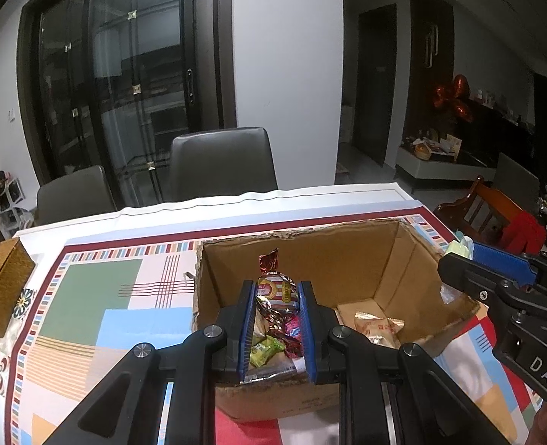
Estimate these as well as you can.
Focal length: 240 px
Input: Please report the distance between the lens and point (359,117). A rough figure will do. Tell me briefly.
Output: Somewhere near 3.03 meters.
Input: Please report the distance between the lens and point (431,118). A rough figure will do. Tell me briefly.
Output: Somewhere near 1.97 meters.
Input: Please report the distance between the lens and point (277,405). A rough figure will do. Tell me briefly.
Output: Somewhere near 0.14 meters.
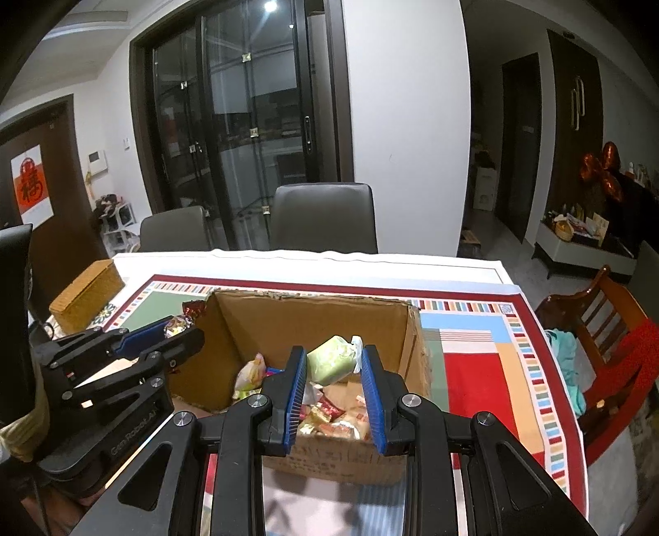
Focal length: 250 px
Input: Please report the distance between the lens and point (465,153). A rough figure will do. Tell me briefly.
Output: Somewhere near 1.02 meters.
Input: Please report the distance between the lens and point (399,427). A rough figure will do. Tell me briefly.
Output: Somewhere near 0.07 meters.
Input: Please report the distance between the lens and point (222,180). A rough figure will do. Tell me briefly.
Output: Somewhere near 1.48 meters.
